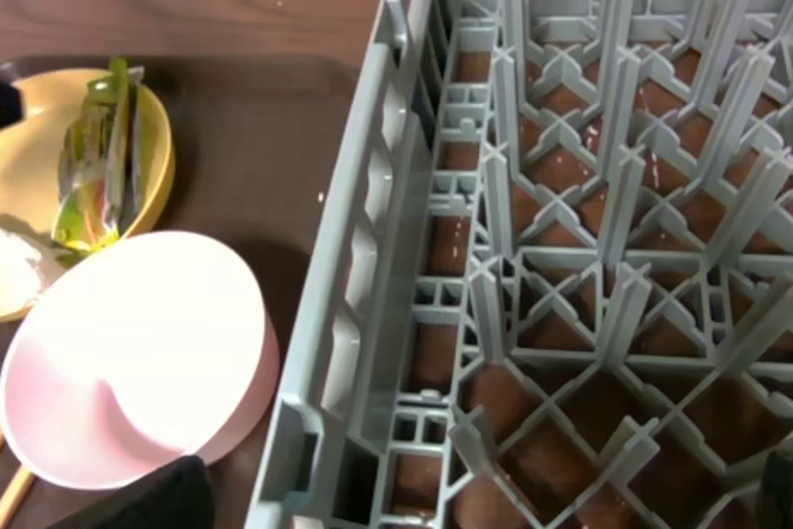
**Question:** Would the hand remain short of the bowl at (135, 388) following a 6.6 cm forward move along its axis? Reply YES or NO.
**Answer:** YES

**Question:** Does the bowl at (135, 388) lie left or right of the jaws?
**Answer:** Left for the bowl at (135, 388).

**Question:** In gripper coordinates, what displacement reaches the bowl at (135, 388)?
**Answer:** Go 17.3 cm to the left, 8.6 cm down and 16.2 cm forward.

